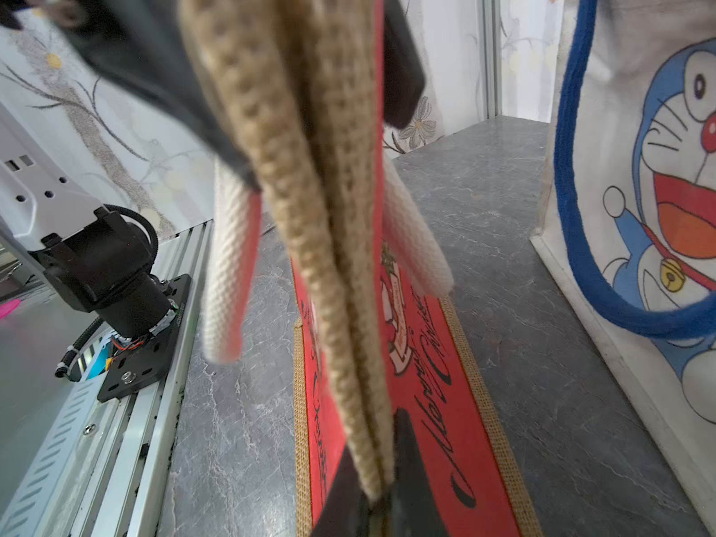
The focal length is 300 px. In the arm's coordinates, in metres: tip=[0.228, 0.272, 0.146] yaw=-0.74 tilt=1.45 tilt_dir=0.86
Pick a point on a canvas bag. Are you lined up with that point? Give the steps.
Canvas bag: pixel (667, 237)
Where the gripper would land if it went straight down: (378, 433)
Offset right in the image ≈ 0.166 m
Offset up in the image ≈ 0.104 m
Image right, in the arm's axes = (cos(yaw), sin(yaw)) = (cos(-0.74), sin(-0.74)) = (0.738, -0.674)
Image up, in the arm's axes = (-sin(yaw), cos(yaw)) = (0.674, 0.738)
Move = offset right · image right + offset up · image up = 0.166 · (0.738, -0.674) + 0.104 · (0.674, 0.738) = (0.193, -0.035) m
Target = tip + move = (0.228, 0.272) + (0.193, -0.035) = (0.421, 0.237) m
Distance to move = √(0.193² + (-0.035)²) = 0.196 m
Lined up (within 0.02 m)? 0.196 ≥ 0.02, so no
